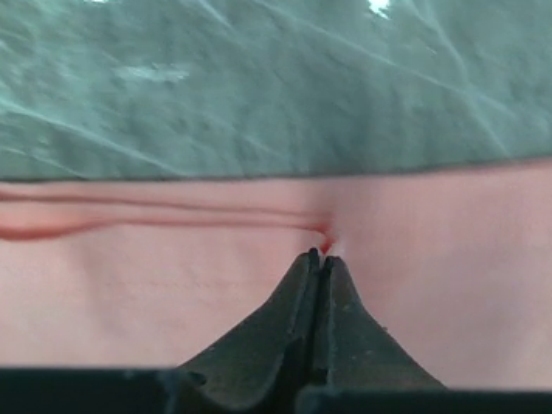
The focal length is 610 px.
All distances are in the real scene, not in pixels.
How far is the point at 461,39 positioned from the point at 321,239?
0.068 m

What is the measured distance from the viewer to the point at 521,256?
17.7cm

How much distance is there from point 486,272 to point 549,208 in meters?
0.027

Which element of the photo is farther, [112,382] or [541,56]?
[541,56]

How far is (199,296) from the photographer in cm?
18.5

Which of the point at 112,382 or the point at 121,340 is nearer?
the point at 112,382

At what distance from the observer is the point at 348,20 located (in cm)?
15.0

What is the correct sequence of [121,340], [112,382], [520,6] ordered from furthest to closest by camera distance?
[121,340] → [520,6] → [112,382]

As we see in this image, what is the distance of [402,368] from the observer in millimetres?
81

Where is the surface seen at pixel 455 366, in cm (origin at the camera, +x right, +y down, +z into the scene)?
(5.9, 5.3, 19.5)

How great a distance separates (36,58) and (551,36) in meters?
0.131

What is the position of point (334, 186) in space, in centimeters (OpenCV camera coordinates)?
(1.7, -0.6, 16.9)

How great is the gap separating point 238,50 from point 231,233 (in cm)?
5.2

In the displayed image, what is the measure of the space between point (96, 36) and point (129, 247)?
5.9cm

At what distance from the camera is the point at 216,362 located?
0.275 ft

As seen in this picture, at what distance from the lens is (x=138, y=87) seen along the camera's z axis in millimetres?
160

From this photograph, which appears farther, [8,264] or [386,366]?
[8,264]

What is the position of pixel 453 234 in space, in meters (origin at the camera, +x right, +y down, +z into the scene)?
(0.052, 0.008, 0.174)

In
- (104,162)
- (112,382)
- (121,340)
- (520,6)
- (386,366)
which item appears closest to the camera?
(112,382)

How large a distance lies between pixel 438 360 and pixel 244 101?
10.4 centimetres

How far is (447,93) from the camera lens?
157mm

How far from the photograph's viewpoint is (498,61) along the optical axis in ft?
0.501

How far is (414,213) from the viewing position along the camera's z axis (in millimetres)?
172
